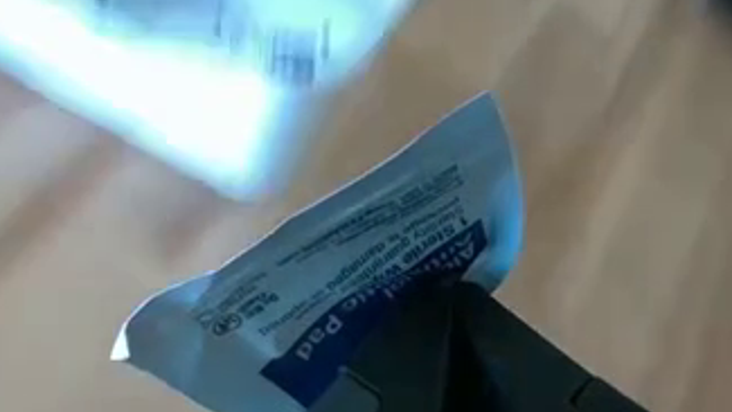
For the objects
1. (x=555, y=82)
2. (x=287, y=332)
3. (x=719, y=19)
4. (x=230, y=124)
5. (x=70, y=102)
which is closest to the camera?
(x=287, y=332)

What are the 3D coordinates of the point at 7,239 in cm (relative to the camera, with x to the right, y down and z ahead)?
(-12.2, 1.2, 25.2)

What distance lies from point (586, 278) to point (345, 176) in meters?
0.107

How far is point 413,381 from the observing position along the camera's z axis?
7.4cm

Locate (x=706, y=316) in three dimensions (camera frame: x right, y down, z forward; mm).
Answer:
(142, 46, 301)

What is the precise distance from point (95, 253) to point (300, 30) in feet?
0.436

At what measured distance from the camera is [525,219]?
30.5cm

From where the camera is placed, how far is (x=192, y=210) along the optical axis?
0.895ft

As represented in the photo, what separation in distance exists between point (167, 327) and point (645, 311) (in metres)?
0.247

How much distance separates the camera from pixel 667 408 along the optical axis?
276mm

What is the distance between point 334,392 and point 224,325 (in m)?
0.028

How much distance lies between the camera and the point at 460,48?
1.134 ft

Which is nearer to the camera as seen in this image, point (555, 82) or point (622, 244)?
point (622, 244)

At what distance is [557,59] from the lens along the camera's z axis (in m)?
0.357

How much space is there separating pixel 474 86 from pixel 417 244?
24.9 centimetres

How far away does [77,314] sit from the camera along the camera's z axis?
24.5 cm

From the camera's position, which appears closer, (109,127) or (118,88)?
(118,88)

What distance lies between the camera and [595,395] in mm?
71

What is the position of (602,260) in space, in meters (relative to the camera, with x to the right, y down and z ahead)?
(0.099, 0.023, 0.303)

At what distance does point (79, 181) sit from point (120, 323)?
0.191 feet

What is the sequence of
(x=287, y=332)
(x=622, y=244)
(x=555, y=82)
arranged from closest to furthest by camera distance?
(x=287, y=332) → (x=622, y=244) → (x=555, y=82)

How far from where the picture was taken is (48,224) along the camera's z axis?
0.847 ft

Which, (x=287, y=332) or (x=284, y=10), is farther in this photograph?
(x=284, y=10)
